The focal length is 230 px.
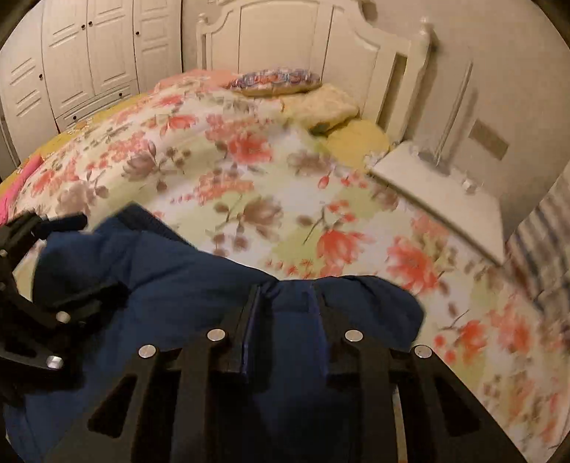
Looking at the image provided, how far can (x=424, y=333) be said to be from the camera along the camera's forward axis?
18.1cm

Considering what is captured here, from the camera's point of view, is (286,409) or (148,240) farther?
(148,240)

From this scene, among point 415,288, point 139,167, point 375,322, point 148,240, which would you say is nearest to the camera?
point 375,322

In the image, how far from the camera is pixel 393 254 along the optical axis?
0.243m

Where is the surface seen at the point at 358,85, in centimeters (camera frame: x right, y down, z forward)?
(31.7, -63.7, 80.7)

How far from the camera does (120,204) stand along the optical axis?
0.243 meters

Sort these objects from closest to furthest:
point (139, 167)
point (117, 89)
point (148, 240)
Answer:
point (148, 240) → point (139, 167) → point (117, 89)

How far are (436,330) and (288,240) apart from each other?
0.621 ft

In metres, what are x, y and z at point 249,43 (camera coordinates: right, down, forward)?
(-0.205, -1.097, 0.987)

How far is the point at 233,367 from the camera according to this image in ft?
0.202

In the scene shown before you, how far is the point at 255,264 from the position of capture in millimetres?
221

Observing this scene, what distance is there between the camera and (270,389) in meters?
0.083

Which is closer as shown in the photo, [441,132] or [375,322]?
[375,322]

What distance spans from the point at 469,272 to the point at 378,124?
0.847 metres

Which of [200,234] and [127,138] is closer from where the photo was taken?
[200,234]

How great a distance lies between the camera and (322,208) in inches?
11.01

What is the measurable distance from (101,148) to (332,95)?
0.827 m

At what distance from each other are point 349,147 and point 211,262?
2.335ft

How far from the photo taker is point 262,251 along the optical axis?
23.2 cm

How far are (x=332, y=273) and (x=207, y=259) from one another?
0.431 ft

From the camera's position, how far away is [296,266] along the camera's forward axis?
22.4 centimetres

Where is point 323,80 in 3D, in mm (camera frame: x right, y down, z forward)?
(181, -711, 894)

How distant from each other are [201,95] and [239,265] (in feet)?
1.347
